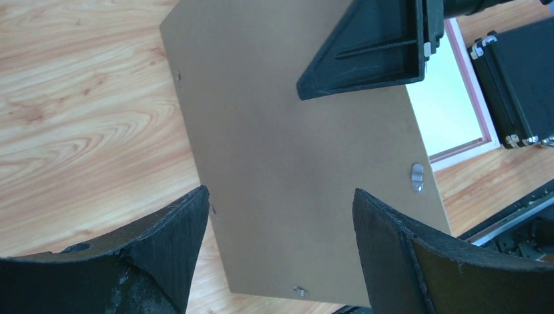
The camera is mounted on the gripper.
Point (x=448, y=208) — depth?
50.3 cm
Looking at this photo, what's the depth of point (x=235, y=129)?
32.1 cm
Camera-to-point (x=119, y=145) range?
40.1 cm
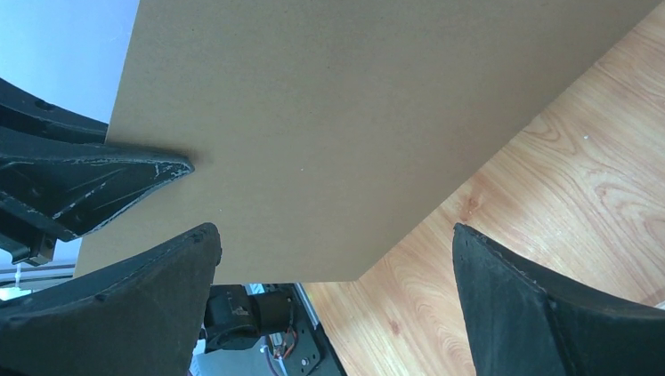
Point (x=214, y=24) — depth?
18.8 cm
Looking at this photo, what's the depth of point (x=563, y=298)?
7.4 cm
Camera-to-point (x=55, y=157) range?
20.0 cm
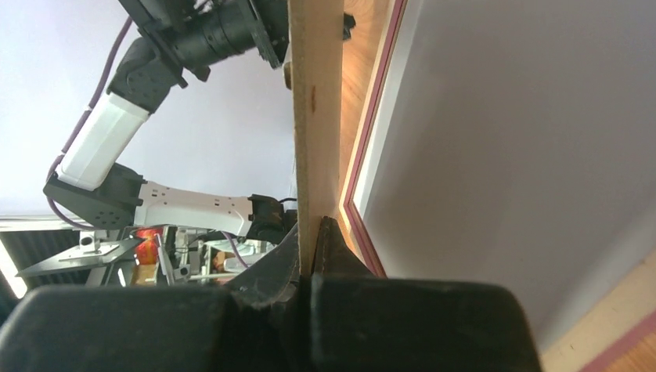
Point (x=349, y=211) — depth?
52.1 cm
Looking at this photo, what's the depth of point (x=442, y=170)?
30.2 cm
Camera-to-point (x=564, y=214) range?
19.1 cm
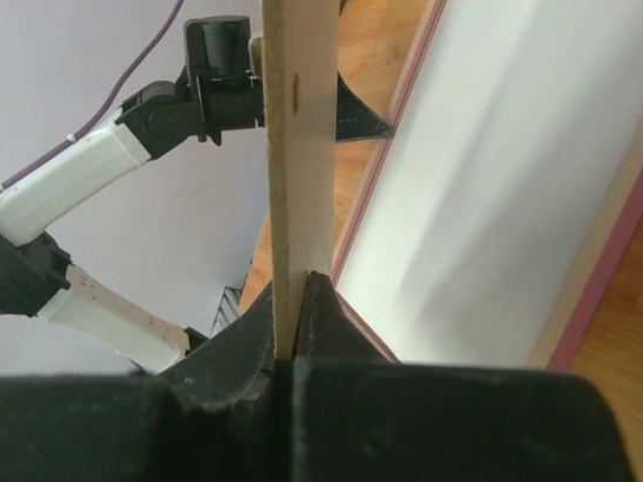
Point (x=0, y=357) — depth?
93.0 cm
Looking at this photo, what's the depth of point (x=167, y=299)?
101.9 cm
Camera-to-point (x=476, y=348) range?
42.6 cm
